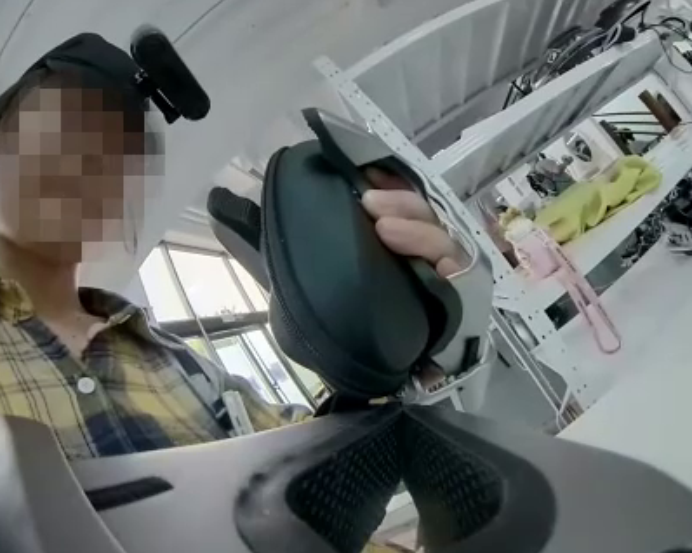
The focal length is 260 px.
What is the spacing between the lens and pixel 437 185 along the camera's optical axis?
591mm

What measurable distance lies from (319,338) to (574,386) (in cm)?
66.6

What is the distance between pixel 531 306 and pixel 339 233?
580 millimetres

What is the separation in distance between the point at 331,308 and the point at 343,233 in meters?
0.028

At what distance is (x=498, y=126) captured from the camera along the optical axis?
1.862 ft

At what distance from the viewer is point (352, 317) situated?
0.081m

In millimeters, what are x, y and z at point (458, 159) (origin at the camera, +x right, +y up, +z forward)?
(283, 311, 609)

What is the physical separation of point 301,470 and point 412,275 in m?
0.077

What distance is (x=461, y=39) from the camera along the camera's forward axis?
0.679 meters

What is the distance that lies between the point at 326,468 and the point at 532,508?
0.045 meters

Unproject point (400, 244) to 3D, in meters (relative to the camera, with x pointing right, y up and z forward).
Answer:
(0.022, 0.013, 0.103)

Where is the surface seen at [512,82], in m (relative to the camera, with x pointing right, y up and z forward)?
(0.767, 0.972, 0.949)

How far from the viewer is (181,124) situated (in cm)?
157.7

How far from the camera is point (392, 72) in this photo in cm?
73.8

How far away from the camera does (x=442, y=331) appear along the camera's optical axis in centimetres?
10.4

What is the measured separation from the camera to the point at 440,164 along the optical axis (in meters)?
0.618

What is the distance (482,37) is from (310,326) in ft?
3.958

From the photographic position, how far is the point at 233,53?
4.357 ft
